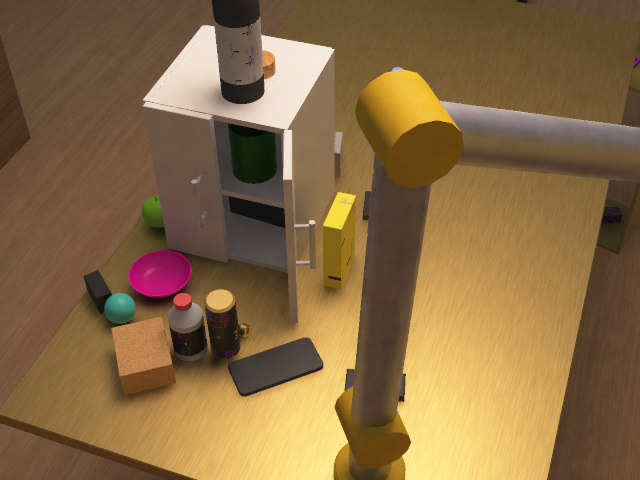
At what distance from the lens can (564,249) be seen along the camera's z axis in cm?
179.7

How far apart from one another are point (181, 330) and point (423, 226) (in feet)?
2.13

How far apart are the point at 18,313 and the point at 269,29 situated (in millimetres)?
1814

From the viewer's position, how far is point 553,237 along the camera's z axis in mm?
1821

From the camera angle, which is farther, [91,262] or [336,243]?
[91,262]

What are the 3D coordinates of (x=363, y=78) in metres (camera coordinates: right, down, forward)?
(0.107, -0.396, 2.220)

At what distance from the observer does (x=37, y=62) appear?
3.88 metres

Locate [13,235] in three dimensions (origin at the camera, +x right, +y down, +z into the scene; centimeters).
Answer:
(-105.9, -1.6, 312.5)

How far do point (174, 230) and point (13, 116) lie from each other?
1.87 m

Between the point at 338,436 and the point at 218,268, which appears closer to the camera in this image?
the point at 338,436

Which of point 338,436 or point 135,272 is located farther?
point 135,272

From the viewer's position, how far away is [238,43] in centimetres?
147.3

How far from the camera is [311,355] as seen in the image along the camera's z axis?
1605 millimetres

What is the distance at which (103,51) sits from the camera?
3.93 m

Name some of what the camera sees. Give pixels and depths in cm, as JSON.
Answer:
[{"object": "phone", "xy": [275, 366], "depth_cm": 158.8}, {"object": "bottle", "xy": [187, 328], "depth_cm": 154.6}]

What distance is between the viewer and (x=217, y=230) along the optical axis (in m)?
1.72

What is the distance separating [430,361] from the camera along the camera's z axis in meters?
1.60

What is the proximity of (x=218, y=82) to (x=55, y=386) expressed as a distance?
60.4cm
